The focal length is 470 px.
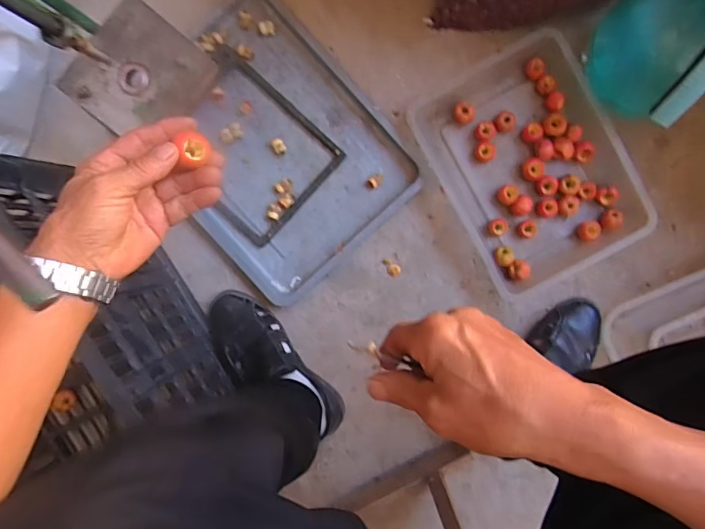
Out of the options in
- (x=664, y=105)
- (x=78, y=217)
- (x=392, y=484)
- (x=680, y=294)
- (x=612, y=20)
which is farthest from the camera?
(x=392, y=484)

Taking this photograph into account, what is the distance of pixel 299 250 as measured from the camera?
71.7cm

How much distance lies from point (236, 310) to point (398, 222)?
27.2 cm

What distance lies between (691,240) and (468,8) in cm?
46.8

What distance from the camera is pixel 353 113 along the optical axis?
0.694 meters

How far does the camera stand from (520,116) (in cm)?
67.7

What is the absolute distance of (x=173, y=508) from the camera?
11.13 inches

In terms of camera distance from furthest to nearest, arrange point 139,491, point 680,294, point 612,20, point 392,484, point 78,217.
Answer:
point 392,484 > point 680,294 > point 612,20 > point 78,217 > point 139,491

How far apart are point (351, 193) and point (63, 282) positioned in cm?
44.0

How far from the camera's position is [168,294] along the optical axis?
0.718 metres

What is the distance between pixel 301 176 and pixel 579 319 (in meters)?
0.465

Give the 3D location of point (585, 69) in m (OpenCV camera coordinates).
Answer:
(0.336, -0.280, 0.643)

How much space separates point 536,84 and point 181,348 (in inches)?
24.91

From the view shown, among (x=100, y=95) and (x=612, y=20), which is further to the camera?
(x=612, y=20)

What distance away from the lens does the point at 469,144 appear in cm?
68.3

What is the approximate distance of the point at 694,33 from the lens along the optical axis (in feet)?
1.542

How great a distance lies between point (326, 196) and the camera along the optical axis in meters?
0.712

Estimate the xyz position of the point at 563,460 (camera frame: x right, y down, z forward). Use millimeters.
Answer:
(101, 94, 216)

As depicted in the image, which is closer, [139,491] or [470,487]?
[139,491]

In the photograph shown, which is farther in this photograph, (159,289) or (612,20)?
(159,289)

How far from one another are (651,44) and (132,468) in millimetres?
653

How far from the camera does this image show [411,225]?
2.309ft

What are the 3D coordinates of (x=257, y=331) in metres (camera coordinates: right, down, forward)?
(-0.135, 0.097, 0.686)
